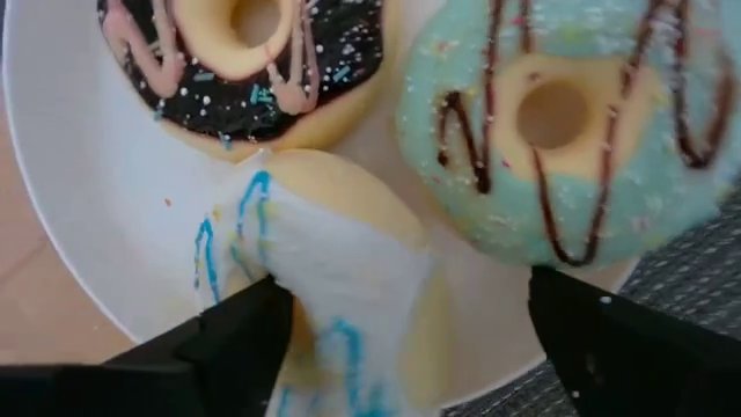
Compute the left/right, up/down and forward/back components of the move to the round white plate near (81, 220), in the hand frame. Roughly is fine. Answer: 103 mm left, 13 mm up and 13 mm forward
